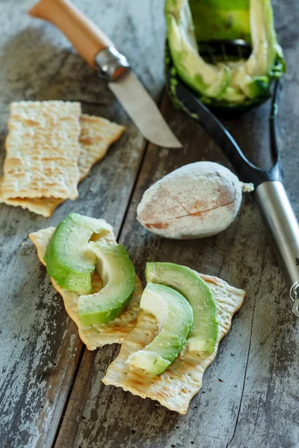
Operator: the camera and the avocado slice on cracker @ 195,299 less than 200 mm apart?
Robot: No.
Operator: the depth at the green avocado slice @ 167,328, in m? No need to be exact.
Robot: 0.40 m.
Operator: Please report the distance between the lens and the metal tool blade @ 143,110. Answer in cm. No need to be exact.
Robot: 54 cm.
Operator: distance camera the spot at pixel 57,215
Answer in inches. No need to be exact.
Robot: 19 in.
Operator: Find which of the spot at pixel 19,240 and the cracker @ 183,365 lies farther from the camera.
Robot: The spot at pixel 19,240.
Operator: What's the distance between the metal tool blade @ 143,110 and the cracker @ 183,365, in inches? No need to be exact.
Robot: 8 in.
